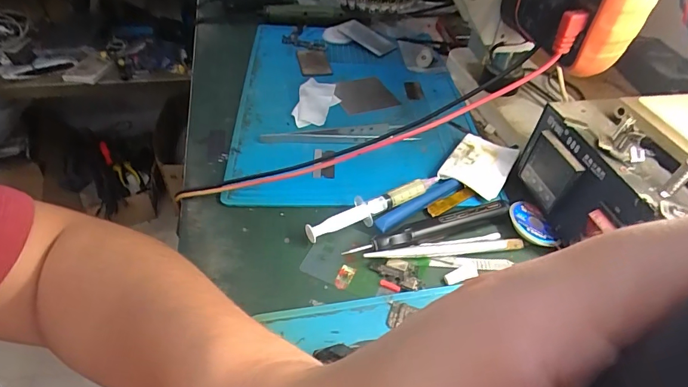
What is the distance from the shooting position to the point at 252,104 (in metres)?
0.436

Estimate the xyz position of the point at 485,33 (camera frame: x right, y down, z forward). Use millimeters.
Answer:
(129, -146, 367)

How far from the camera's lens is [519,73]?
429 mm

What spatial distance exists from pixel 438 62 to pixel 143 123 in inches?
48.93

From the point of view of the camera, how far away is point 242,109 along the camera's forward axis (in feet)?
1.382

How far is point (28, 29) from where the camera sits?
0.917 m

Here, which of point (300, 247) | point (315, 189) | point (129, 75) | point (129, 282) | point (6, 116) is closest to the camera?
point (129, 282)

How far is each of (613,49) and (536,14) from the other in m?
0.054

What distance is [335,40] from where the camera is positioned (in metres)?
0.526

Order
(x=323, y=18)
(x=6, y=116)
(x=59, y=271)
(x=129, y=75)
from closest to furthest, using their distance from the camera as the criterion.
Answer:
(x=59, y=271), (x=323, y=18), (x=129, y=75), (x=6, y=116)

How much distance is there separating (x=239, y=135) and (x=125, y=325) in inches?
9.38

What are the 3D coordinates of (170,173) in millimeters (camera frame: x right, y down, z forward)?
(-499, -57, 1160)

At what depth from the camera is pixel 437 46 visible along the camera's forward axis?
21.39 inches

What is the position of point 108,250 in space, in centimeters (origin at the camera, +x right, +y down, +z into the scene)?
(-13.2, 3.2, 22.6)

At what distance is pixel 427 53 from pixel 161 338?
0.426m

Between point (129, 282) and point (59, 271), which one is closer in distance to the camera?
point (129, 282)

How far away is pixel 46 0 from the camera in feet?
3.326

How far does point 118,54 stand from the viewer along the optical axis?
2.945 ft

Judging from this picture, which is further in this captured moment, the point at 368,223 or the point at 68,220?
the point at 368,223

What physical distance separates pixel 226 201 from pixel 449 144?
0.216 m

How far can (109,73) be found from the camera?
873 mm

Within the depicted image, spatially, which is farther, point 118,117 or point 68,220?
point 118,117

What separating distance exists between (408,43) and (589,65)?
1.090 feet
